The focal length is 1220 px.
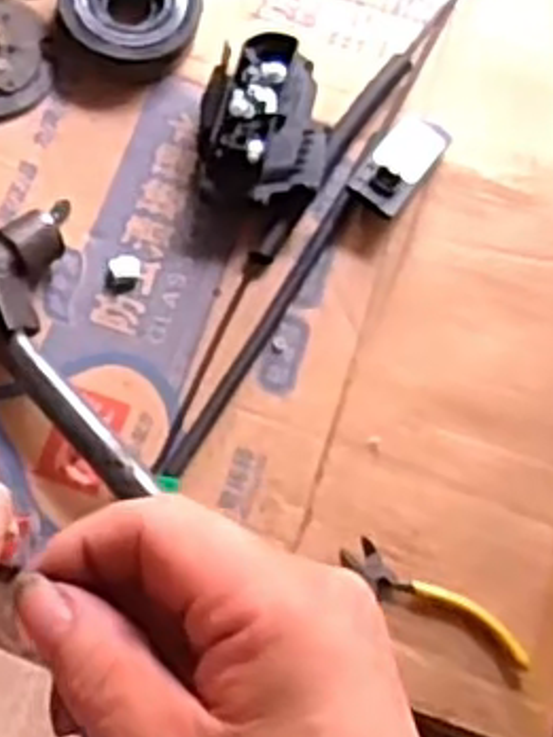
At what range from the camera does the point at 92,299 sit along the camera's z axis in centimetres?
81.5

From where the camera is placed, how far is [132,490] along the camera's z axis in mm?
741

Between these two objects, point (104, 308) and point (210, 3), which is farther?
point (210, 3)

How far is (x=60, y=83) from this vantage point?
0.858m

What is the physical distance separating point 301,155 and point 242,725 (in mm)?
595

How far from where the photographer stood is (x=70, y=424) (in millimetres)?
745

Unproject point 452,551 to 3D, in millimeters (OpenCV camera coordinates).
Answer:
(106, 111, 781)

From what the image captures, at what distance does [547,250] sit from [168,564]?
0.624 m

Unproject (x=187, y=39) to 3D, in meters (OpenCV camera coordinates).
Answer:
(-0.064, -0.239, 0.869)

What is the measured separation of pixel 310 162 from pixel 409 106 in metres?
0.121

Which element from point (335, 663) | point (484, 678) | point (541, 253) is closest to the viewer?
point (335, 663)

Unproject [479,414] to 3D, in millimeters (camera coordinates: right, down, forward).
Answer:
(130, 28, 816)

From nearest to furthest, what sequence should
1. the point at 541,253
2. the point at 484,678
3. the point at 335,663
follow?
the point at 335,663 < the point at 484,678 < the point at 541,253

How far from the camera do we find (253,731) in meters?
0.269

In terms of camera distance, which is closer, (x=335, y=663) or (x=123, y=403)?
(x=335, y=663)

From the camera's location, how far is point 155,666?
0.284m

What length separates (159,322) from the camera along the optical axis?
81.5 centimetres

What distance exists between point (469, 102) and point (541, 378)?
220 millimetres

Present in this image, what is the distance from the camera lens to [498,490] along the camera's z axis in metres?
0.796

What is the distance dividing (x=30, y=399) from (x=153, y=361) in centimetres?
8.7

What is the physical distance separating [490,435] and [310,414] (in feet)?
0.377

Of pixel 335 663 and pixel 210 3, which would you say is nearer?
pixel 335 663

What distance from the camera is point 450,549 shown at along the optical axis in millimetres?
782
